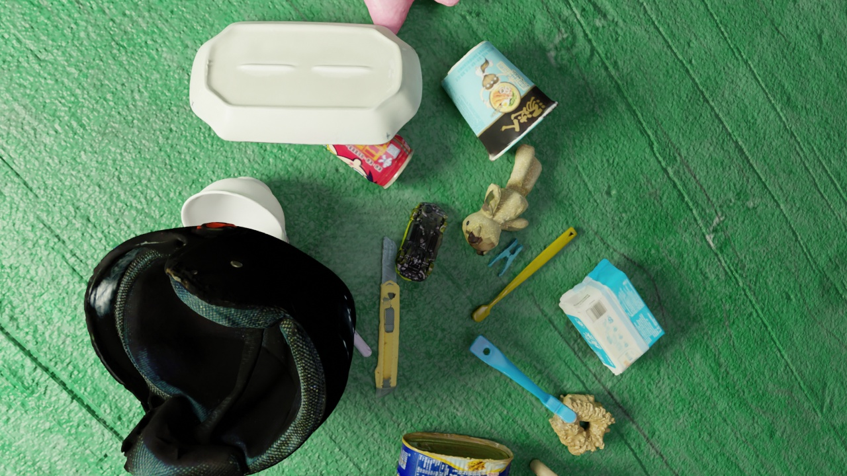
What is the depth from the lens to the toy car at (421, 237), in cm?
77.4
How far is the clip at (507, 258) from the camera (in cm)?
81.5
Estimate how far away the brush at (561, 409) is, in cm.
81.2
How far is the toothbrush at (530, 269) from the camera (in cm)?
82.2
